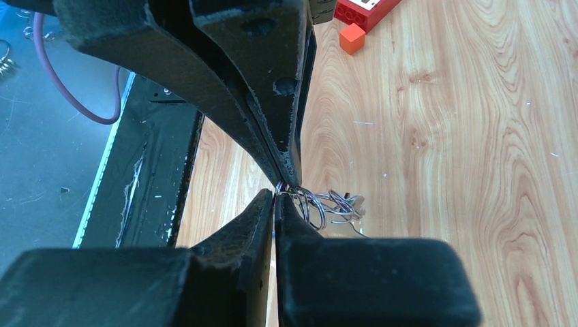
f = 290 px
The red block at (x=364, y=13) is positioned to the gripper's right.
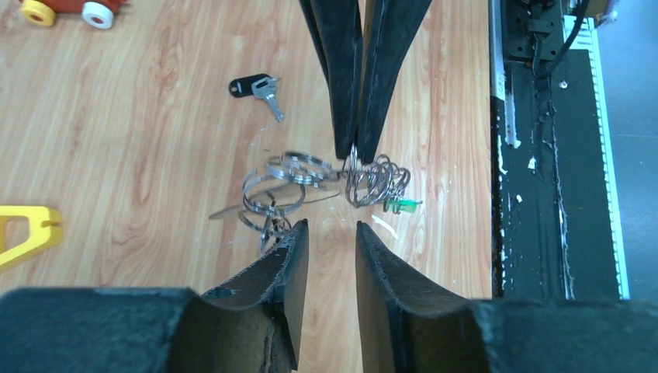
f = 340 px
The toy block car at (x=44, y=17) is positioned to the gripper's left.
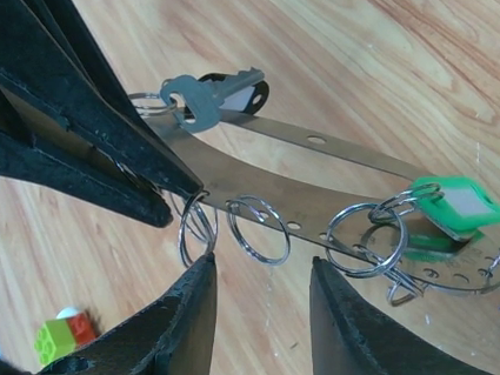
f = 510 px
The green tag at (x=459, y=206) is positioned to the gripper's right.
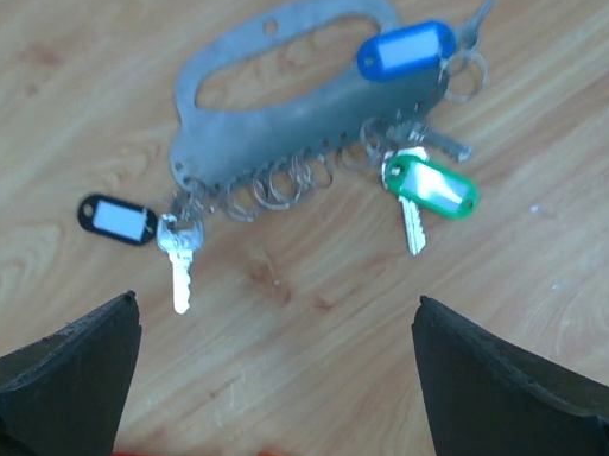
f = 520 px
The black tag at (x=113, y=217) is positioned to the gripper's left.
